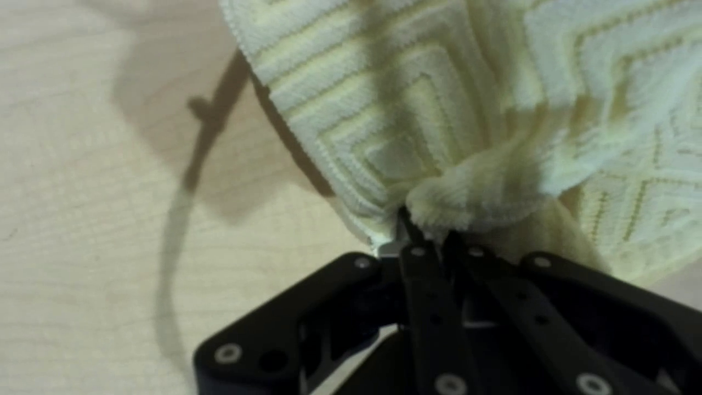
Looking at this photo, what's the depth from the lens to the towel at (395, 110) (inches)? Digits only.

5.9

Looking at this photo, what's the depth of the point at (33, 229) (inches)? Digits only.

8.2

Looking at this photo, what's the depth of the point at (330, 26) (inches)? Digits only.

5.7

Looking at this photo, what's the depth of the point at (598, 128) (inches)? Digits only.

5.2

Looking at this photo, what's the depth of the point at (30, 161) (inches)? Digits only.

7.9

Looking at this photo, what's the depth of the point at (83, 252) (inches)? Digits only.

8.1

